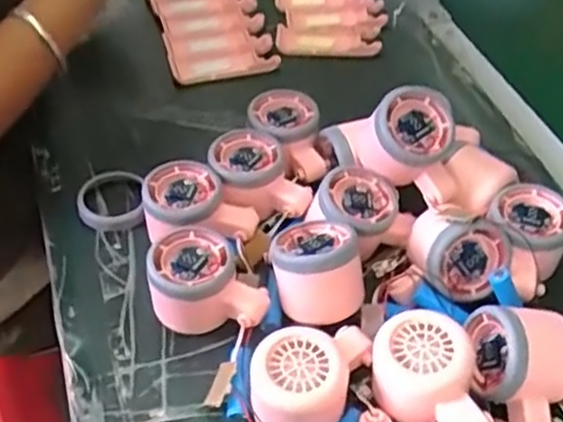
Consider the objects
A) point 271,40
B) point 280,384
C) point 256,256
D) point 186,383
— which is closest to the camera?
point 280,384

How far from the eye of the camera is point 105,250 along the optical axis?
539mm

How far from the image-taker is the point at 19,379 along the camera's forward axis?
97.6cm

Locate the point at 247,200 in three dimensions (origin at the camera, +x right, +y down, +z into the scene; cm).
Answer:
(-2.5, -0.8, 53.3)

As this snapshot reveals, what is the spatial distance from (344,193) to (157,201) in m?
0.135

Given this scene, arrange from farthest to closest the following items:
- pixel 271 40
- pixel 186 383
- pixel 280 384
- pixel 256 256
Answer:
1. pixel 271 40
2. pixel 256 256
3. pixel 186 383
4. pixel 280 384

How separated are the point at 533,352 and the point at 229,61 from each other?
40.1cm

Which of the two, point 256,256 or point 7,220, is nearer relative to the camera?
point 256,256

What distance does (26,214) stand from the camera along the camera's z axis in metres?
0.697

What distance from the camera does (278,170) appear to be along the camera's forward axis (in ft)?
1.764

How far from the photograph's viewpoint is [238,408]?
0.442 meters

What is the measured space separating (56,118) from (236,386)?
0.340 metres

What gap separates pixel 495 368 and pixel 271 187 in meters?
0.205

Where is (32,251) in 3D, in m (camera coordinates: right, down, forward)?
(-0.254, 0.042, 0.728)

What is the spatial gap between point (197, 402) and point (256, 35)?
1.298ft

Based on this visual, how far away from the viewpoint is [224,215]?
0.523 metres

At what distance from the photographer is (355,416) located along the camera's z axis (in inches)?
17.06

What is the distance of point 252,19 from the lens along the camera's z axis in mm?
732

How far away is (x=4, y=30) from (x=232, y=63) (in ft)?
0.754

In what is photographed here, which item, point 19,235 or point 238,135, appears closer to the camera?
point 238,135

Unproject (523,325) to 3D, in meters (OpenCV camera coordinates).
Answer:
(0.148, 0.070, 0.433)

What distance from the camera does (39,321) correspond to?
2.354 ft

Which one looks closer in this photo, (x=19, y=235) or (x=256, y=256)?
(x=256, y=256)
